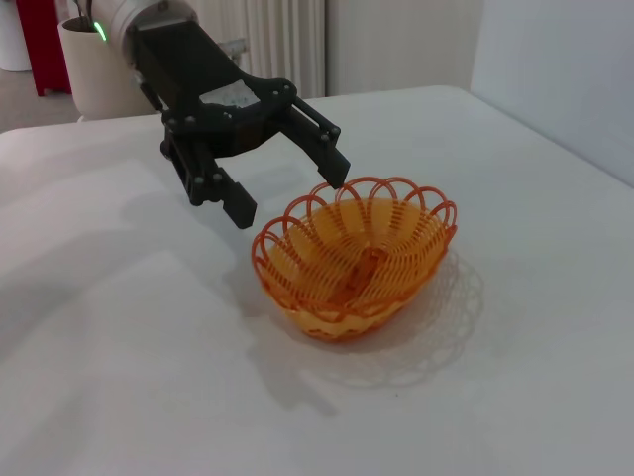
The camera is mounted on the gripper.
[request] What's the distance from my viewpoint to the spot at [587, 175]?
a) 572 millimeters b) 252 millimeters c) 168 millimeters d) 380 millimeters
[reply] a
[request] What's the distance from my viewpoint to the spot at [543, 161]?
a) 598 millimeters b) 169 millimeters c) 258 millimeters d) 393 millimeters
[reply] a
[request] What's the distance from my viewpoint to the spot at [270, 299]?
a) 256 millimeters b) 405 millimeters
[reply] b
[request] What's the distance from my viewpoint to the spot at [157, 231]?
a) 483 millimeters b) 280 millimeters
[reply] a
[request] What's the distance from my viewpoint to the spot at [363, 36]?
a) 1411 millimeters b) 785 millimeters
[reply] a
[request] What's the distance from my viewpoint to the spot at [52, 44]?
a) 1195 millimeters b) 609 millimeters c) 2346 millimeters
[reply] c
